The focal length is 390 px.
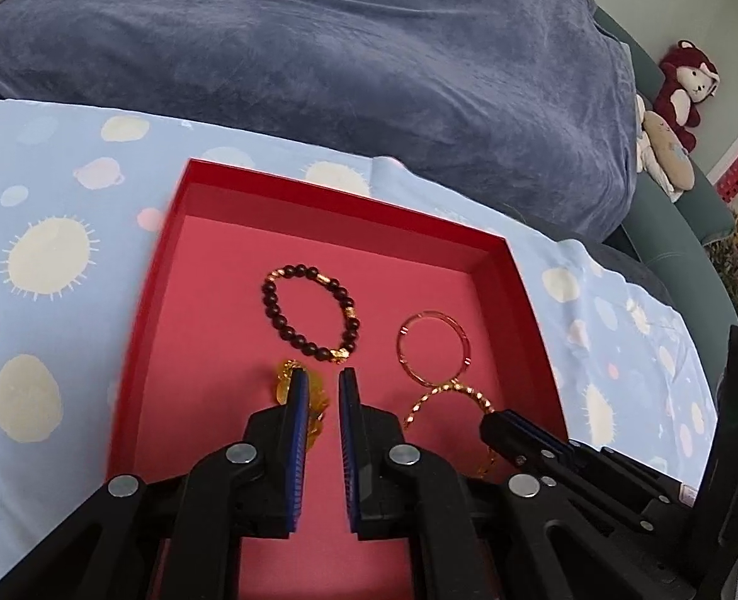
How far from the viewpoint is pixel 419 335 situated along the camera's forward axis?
26.6 cm

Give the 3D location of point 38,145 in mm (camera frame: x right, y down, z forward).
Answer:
(-267, -124, 210)

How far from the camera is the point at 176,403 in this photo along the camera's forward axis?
174 millimetres

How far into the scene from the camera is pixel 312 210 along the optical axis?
0.248 m

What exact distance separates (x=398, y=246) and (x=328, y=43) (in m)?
0.582

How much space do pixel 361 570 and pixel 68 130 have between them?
1.269ft

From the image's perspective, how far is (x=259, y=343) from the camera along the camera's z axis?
213 mm

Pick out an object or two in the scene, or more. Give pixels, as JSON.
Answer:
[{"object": "amber bead bracelet", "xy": [317, 404]}]

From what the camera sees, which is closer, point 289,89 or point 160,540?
point 160,540

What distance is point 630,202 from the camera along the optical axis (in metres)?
1.040

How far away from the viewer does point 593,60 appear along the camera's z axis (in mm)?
998

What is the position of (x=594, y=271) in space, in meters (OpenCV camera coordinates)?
(0.300, -0.033, 0.450)

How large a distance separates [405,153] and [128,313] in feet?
2.328

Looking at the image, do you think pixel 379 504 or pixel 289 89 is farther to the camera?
pixel 289 89

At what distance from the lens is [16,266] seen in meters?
0.163

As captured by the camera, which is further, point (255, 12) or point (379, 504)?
point (255, 12)

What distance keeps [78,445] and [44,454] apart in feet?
0.067

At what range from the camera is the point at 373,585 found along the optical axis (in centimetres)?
16.3
